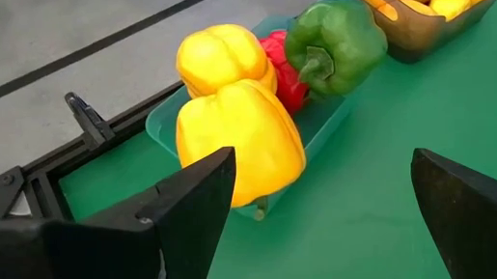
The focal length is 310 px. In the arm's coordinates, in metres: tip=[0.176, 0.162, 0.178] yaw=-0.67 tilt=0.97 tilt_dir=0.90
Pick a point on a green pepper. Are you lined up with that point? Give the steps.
Green pepper: at (335, 42)
Going straight down, the gripper lands at: (307, 261)
Error right in the picture ≈ 0.019 m
Error up in the picture ≈ 0.126 m
Picture right, in the arm's axes = (cos(yaw), sin(yaw)) = (cos(-0.67), sin(-0.67)) = (0.784, -0.621)
Picture up, in the arm's axes = (-sin(yaw), cos(yaw)) = (0.621, 0.784)
Move = error right · picture right + error up · picture up = 0.019 · (0.784, -0.621) + 0.126 · (0.621, 0.784) = (0.093, 0.087) m
New position = tip + move = (0.176, 0.162) + (0.093, 0.087) = (0.269, 0.249) m
Length of the move = √(0.093² + 0.087²) = 0.127 m
Lined up (within 0.02 m)? 0.127 ≥ 0.02, so no
